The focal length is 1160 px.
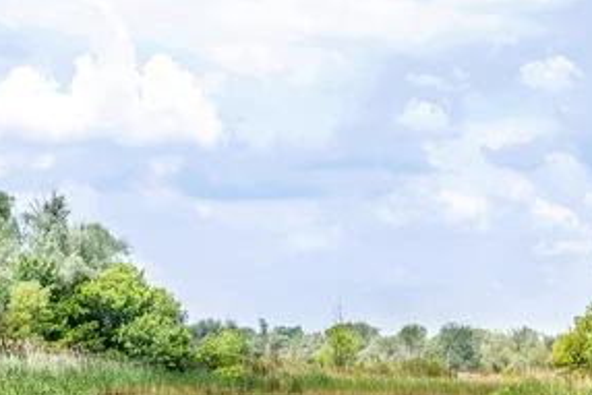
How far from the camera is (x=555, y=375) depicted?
165 ft

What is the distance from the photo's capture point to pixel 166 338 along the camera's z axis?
243ft

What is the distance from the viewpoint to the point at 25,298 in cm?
6705

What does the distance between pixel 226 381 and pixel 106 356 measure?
8.08m

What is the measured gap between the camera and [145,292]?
7606 cm

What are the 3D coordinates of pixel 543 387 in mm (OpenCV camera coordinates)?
(9328, 7245, 44708)

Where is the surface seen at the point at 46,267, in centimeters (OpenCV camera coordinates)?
(-1587, 447, 7240)

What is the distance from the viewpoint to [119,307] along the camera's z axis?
72758 mm

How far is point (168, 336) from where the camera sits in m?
74.6

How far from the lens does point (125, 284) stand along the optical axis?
7428cm

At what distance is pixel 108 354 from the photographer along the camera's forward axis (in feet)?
224

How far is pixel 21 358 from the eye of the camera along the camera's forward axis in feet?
140

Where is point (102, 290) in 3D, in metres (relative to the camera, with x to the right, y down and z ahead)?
(-12.30, 5.92, 72.57)

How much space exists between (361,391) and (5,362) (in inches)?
1582
